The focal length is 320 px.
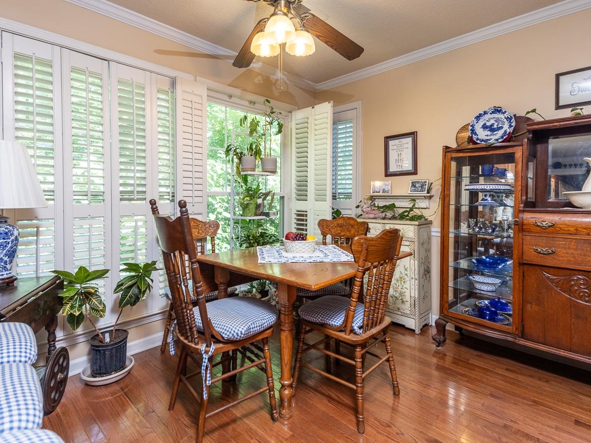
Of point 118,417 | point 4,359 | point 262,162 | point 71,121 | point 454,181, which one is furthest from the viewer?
point 262,162

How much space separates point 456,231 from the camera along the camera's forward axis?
107 inches

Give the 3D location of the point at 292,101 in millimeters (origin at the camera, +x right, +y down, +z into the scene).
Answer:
(-39, -1397, 3756)

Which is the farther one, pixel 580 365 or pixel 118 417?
pixel 580 365

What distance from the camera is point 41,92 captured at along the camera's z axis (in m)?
2.06

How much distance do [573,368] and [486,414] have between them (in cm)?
107

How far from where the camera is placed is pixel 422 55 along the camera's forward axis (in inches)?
122

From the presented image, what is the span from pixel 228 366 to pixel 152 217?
132 cm

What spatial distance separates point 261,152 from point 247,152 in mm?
154

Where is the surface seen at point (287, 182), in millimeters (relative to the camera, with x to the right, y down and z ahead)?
(-93, -459, 3765)

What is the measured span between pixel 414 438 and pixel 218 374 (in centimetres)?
126

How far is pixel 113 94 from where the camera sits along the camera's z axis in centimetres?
236

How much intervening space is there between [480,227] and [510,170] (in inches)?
19.2

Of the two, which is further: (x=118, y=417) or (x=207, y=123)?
(x=207, y=123)

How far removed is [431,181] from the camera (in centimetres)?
310

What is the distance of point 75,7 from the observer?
2193mm

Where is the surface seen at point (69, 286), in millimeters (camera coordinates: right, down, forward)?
(-1362, 394, 1929)

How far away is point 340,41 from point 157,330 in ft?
8.44

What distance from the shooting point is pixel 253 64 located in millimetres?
3229

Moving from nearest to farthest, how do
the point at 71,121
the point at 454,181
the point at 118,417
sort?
the point at 118,417
the point at 71,121
the point at 454,181

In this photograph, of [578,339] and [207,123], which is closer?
[578,339]

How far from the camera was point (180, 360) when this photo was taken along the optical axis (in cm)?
176

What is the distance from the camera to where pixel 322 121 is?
11.0ft
